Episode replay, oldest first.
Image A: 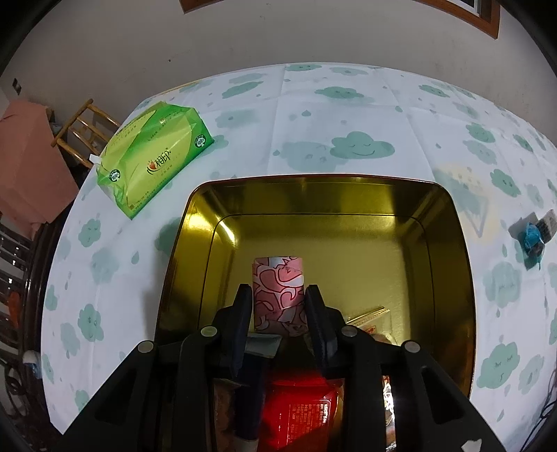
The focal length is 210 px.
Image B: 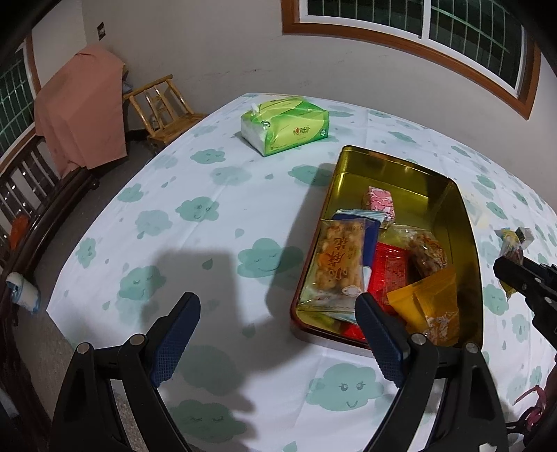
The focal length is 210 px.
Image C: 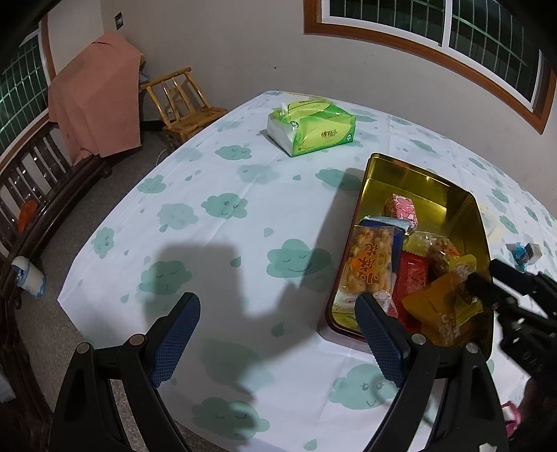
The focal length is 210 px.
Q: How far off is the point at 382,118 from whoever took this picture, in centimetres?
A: about 44.3cm
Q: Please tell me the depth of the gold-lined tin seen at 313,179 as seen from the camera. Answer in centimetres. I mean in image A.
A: about 12.7cm
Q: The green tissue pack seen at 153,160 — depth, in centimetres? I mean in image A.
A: about 18.4cm
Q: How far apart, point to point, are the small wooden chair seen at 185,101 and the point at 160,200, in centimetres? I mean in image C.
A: about 137.9cm
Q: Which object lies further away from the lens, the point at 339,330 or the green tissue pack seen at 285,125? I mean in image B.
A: the green tissue pack seen at 285,125
